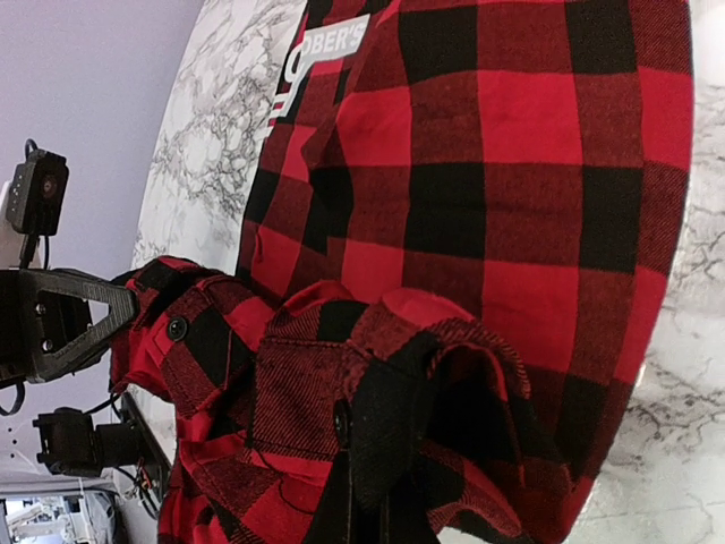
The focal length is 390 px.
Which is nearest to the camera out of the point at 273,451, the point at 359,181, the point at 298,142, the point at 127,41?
the point at 273,451

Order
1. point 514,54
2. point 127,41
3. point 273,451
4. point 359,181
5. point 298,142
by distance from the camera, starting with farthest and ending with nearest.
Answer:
point 127,41
point 298,142
point 359,181
point 514,54
point 273,451

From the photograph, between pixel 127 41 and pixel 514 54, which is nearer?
pixel 514 54

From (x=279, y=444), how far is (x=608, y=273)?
0.121 m

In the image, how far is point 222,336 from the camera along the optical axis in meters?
0.176

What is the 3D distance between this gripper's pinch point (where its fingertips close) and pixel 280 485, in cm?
3.1

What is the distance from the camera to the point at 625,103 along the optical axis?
0.361 ft

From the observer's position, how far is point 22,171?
0.176 metres

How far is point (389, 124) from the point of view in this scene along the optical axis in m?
0.176

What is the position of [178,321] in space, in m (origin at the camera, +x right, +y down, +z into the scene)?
(-0.088, 0.026, 0.183)

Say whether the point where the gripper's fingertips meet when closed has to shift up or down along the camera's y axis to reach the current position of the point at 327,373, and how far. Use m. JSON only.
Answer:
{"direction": "up", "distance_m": 0.022}

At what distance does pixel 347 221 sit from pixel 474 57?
0.102 m

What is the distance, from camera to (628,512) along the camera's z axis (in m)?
0.101

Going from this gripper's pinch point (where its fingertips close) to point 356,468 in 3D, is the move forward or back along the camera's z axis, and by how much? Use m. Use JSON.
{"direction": "back", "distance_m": 0.024}

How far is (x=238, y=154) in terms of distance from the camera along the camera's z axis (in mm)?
325

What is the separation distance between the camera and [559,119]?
0.413 ft

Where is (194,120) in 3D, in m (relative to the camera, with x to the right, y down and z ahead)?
(-0.191, -0.179, 0.421)

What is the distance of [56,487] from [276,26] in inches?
33.93

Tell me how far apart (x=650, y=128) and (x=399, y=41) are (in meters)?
0.115

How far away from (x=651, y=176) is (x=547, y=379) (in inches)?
3.24

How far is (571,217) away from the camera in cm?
12.5

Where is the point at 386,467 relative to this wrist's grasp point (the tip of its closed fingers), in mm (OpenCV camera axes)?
(5, -14, -25)

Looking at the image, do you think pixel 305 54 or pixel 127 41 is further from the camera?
pixel 127 41

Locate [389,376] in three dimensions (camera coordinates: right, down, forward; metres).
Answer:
(0.007, 0.021, 0.073)

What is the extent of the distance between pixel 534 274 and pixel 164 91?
645 mm

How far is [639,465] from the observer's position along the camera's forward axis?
4.06 inches

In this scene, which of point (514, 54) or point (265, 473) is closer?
point (265, 473)
